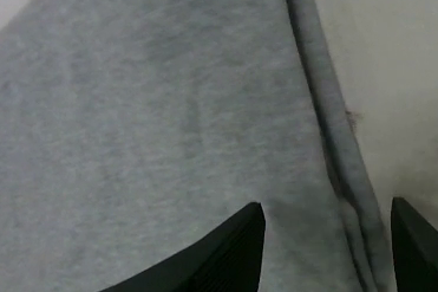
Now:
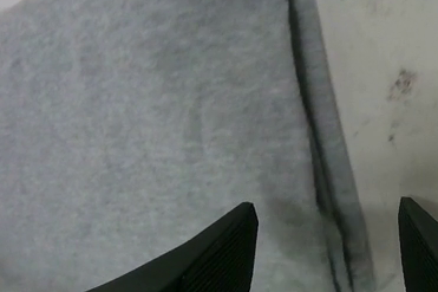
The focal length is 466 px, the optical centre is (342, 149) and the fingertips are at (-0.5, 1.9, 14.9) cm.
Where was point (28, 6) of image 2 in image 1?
[16, 24]
